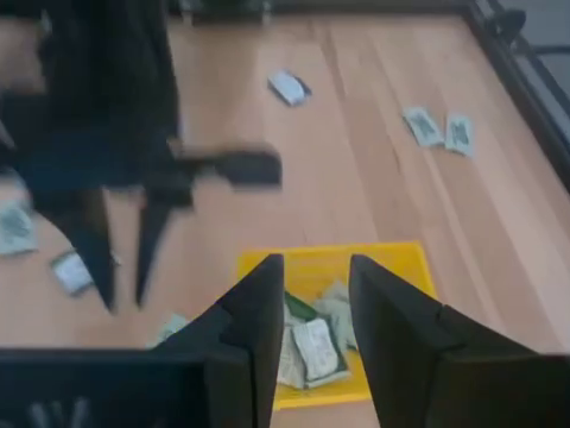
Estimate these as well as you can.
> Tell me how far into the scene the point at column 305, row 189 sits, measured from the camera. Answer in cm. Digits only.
40.5
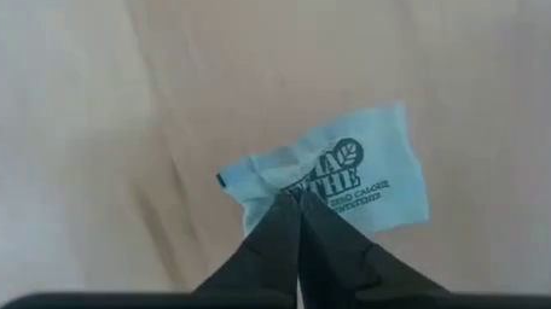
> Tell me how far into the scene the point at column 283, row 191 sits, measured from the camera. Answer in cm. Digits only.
10.4
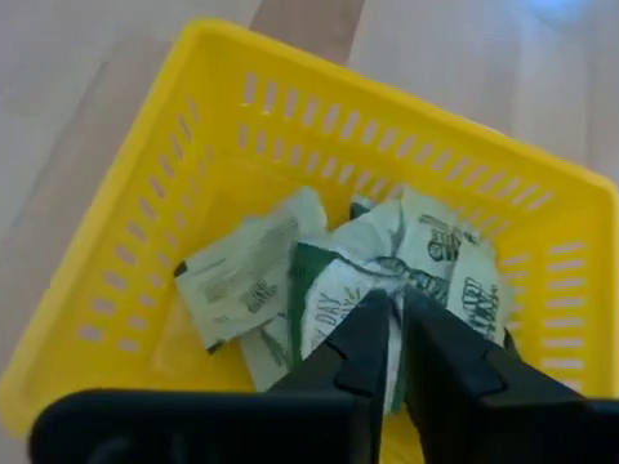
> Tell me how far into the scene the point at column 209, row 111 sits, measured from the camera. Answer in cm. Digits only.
14.2
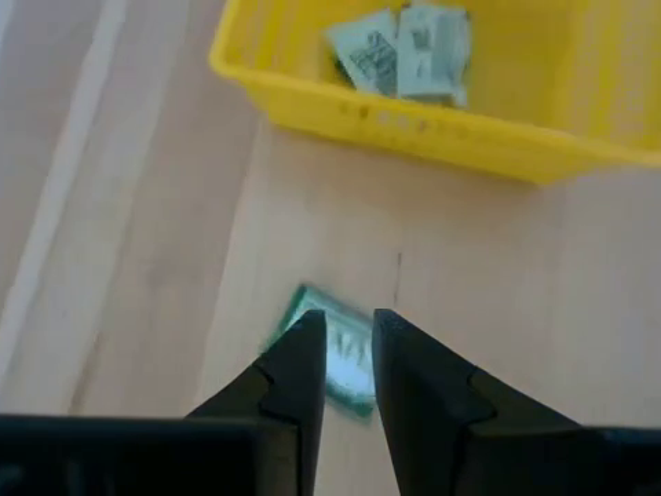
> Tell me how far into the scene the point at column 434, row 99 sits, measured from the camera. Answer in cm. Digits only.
19.9
